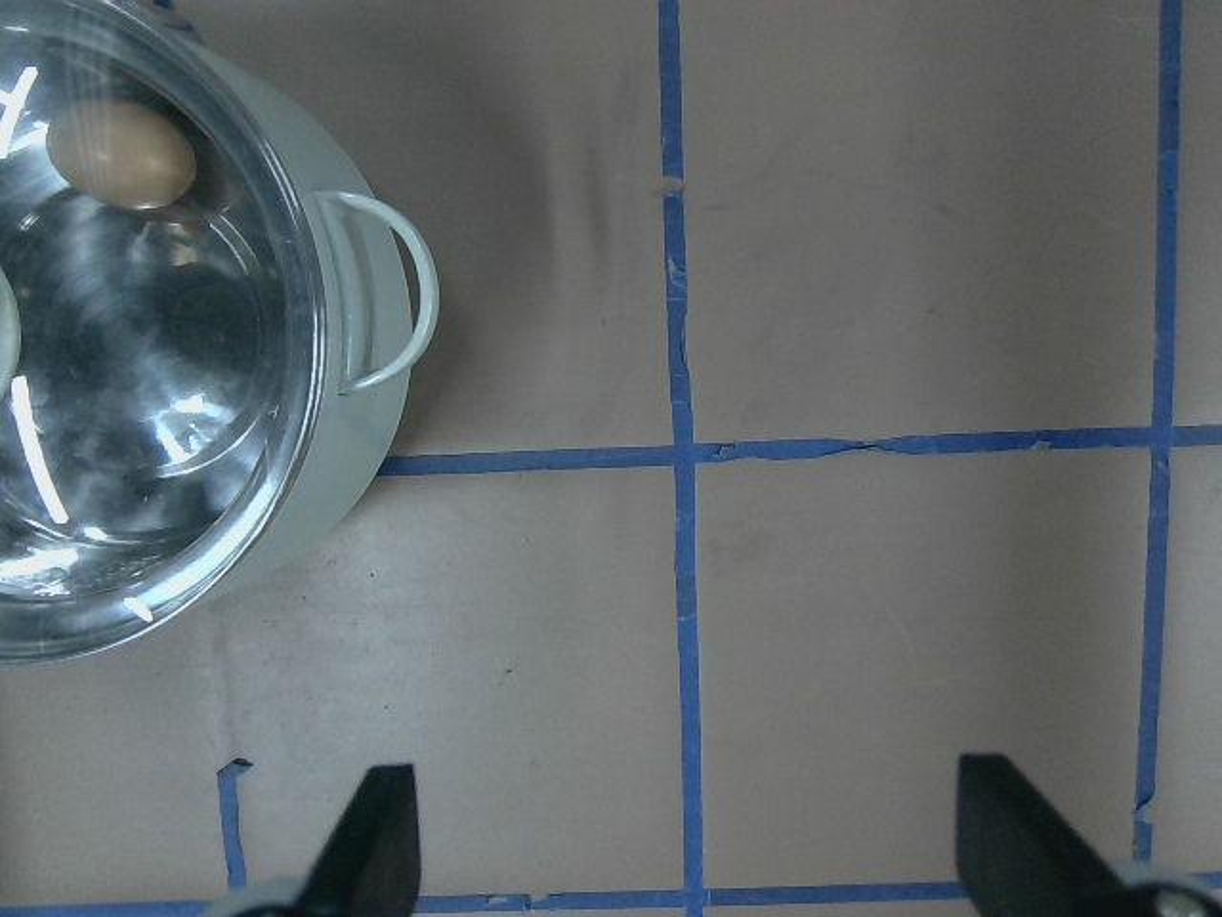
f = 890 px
Compared with 8cm, is the egg narrower? Reply YES or NO.

YES.

To put the egg at the lid, which way in the frame must it move? Answer with up or down.

down

